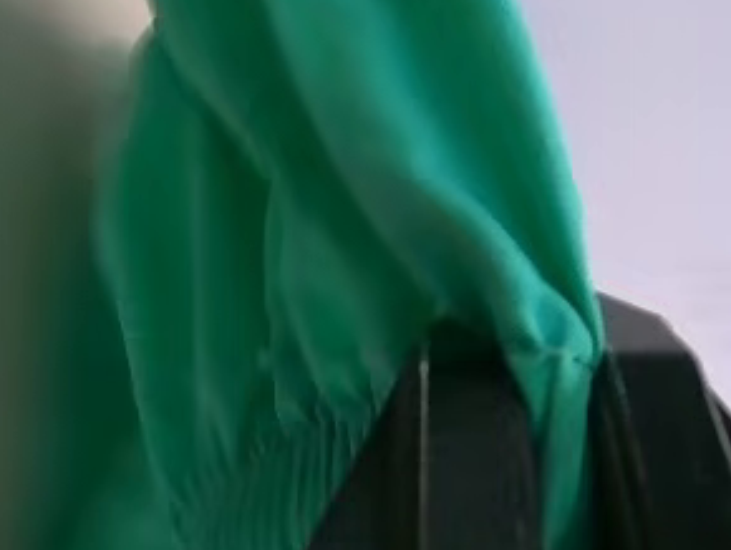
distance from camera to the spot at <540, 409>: 69 millimetres
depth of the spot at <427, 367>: 70 millimetres
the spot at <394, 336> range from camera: 85 millimetres
